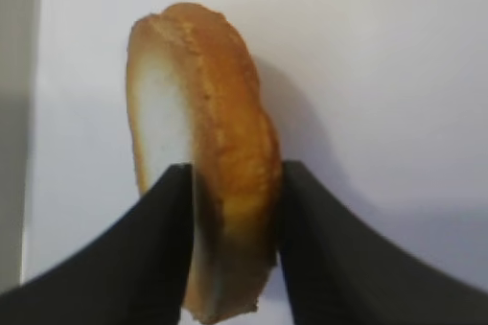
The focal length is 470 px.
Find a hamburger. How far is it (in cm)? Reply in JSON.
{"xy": [202, 157], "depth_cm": 11.5}
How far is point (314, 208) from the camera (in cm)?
9.1
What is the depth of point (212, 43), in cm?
11.8
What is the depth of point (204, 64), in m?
0.114
